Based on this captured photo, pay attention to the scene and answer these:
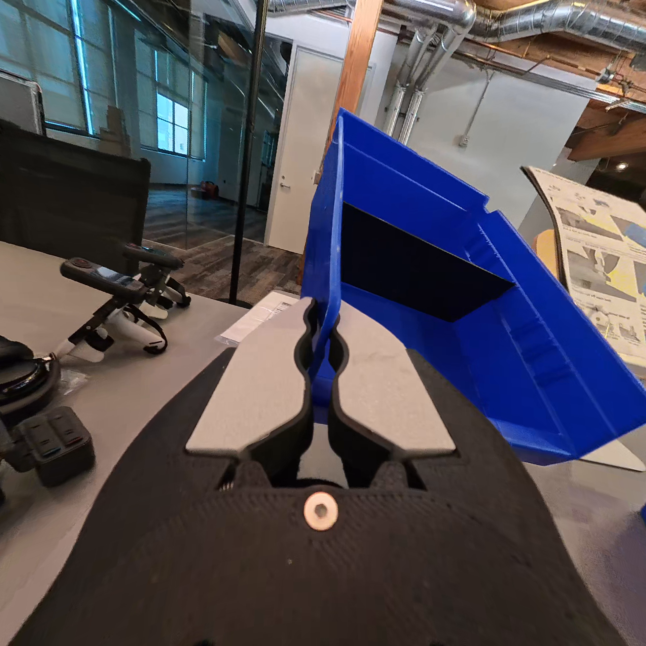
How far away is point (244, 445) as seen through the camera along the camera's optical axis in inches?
2.50

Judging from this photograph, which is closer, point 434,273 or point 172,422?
point 172,422

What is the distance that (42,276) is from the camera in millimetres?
686

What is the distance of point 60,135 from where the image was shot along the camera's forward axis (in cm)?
407.8

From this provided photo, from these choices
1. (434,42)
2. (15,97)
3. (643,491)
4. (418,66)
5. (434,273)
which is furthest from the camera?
(418,66)

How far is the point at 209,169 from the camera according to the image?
487.5 cm

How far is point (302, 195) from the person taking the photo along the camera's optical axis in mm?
3917

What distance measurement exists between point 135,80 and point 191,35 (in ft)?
8.503

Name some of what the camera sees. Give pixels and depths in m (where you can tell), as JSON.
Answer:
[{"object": "small black box", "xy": [52, 444], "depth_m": 0.296}, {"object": "printed board", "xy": [601, 262], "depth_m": 0.470}, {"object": "bagged paper sheet", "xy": [258, 314]}, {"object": "blue plastic bin", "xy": [489, 349], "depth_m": 0.260}, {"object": "black divider", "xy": [419, 265], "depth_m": 0.251}]

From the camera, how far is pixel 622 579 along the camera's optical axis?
293 mm

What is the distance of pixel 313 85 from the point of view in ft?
10.956

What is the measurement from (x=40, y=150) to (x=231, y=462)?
3.902ft

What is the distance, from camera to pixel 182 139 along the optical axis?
4870 mm

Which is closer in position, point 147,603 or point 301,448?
point 147,603

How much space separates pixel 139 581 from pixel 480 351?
292 mm

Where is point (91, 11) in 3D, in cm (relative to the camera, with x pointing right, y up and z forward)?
(-350.0, 471.2, 410.1)

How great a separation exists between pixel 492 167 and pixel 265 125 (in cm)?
338.0

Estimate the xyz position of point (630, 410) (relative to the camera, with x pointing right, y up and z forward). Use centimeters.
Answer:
(19.0, -5.4, 16.8)
